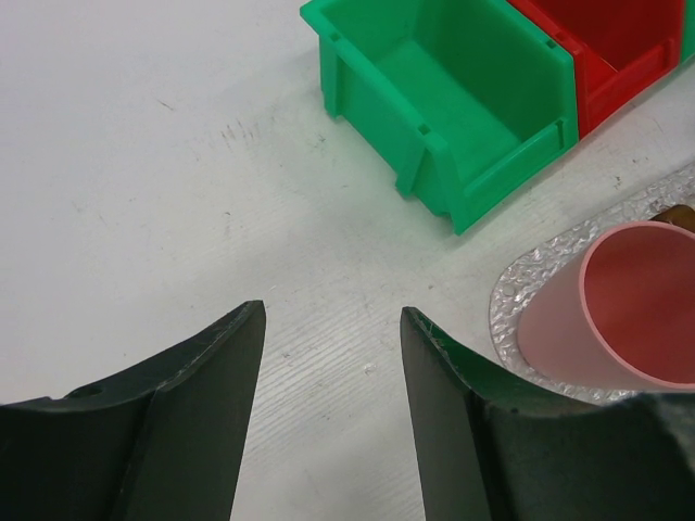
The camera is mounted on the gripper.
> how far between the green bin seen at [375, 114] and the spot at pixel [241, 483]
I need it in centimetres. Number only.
25.8
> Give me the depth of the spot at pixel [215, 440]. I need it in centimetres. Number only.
9.9
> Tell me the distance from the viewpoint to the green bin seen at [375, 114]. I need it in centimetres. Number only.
30.1
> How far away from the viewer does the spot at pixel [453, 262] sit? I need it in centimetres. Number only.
31.1
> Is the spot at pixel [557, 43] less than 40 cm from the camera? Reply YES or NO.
YES
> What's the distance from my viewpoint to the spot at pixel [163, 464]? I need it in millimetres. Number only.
71
